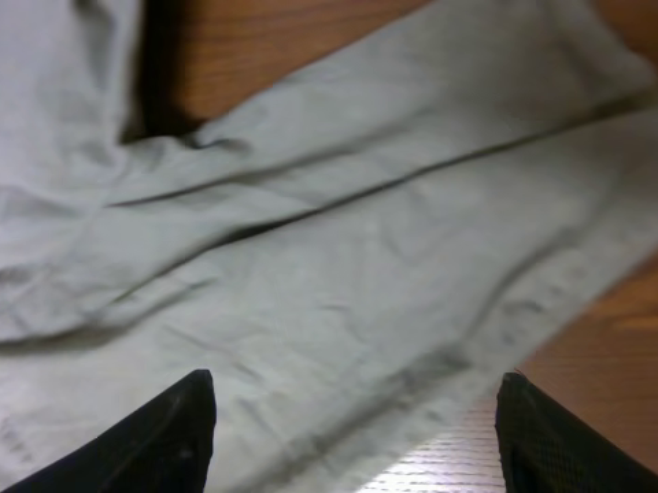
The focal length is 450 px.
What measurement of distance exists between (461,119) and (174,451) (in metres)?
0.234

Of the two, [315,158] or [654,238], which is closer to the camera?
[654,238]

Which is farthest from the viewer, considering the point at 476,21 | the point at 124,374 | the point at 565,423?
the point at 124,374

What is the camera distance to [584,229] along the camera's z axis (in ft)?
0.765

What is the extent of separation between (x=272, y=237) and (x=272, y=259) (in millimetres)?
14

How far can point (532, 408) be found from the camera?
0.249ft

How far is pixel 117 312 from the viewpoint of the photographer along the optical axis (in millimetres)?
328

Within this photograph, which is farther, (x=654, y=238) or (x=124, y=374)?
(x=124, y=374)

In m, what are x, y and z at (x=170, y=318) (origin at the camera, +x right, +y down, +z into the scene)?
(-0.108, 0.050, 0.314)

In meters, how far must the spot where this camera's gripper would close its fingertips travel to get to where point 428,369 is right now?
0.175

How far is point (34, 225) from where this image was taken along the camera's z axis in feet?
1.163

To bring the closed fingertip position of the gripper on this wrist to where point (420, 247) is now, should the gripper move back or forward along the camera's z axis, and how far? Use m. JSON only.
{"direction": "forward", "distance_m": 0.167}

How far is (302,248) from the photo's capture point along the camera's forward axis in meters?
0.284

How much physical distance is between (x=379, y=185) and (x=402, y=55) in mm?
81

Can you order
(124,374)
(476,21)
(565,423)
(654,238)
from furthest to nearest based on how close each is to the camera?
(124,374) → (476,21) → (654,238) → (565,423)

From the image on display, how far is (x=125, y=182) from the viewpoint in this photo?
329 millimetres

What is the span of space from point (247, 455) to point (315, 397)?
0.205 ft

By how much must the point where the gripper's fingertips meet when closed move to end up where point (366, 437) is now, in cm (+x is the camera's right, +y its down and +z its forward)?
(1.7, 8.1, 17.3)

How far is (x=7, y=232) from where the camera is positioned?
0.363m

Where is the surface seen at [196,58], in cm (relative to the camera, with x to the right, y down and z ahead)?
(-9.1, -13.1, 31.4)

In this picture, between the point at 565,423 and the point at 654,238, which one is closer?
the point at 565,423

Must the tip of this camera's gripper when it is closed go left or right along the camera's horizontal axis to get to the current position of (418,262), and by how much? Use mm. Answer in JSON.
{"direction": "right", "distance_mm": 48}

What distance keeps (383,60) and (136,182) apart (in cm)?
19.2

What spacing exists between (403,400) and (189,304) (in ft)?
0.510

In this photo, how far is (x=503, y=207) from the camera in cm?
24.7

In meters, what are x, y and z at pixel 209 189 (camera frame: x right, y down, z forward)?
(-0.081, -0.039, 0.307)

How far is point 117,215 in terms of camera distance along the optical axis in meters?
0.331
